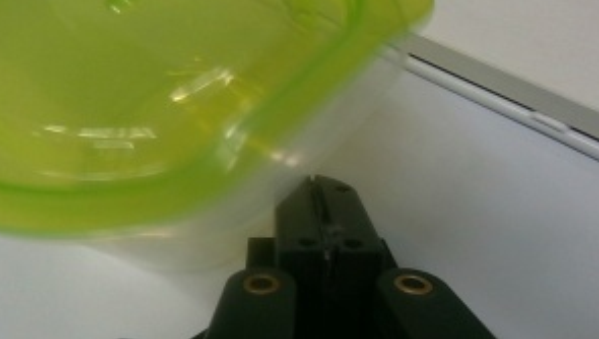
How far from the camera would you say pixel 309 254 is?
0.248 ft

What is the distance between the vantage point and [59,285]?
11.7cm

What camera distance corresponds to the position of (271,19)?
17.4 centimetres

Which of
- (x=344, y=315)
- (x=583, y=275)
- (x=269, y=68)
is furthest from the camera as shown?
(x=269, y=68)

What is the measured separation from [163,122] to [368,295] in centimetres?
9.5

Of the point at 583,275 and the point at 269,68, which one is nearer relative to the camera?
the point at 583,275

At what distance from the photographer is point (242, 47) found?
6.58 inches

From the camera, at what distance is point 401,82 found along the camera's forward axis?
0.504ft

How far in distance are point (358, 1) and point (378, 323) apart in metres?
0.134

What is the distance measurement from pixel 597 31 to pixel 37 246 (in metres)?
0.179

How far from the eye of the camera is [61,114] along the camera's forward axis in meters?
0.151

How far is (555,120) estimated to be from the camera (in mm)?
137

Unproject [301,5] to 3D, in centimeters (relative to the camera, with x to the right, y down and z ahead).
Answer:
(0.0, -6.4, 17.5)

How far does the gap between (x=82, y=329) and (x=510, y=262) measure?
0.375 feet

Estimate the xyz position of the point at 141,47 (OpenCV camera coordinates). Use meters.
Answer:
(-0.062, -0.047, 0.170)

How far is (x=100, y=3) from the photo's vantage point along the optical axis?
7.30 inches
